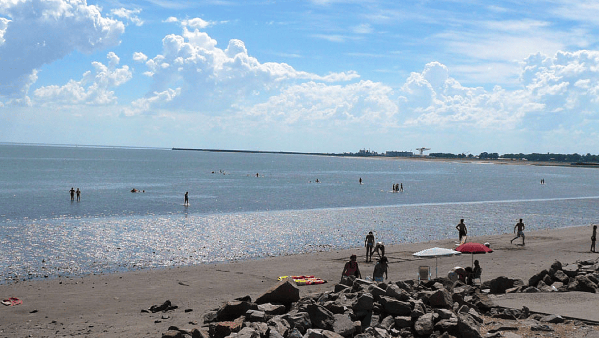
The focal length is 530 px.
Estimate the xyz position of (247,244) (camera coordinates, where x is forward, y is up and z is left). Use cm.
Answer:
(3125, -444, 304)

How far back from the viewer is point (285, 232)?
3644cm

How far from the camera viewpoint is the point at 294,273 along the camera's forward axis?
2280cm

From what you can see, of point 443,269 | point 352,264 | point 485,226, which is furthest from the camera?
point 485,226

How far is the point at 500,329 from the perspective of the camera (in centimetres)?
1260

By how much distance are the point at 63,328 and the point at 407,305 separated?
31.2 ft

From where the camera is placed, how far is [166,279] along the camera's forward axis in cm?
2150

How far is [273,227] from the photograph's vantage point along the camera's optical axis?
38.8 meters

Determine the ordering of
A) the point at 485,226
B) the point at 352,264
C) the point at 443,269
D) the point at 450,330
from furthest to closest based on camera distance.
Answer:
1. the point at 485,226
2. the point at 443,269
3. the point at 352,264
4. the point at 450,330

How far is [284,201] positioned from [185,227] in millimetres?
24205

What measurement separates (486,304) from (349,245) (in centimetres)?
1737

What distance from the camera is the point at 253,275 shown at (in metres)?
22.4

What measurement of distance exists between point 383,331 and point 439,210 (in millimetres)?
42911

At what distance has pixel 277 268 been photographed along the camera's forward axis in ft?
78.6

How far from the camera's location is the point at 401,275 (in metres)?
22.3

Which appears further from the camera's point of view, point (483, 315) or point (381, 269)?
point (381, 269)

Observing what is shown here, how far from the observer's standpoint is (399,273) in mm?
22844

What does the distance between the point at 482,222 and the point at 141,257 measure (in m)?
28.4

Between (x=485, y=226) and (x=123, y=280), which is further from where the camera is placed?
(x=485, y=226)

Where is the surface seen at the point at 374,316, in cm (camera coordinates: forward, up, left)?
(1293, -357, -181)

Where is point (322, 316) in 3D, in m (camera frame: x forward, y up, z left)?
(12.18, -3.37, -0.52)

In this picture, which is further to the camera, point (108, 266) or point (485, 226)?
point (485, 226)

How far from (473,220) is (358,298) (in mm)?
34713
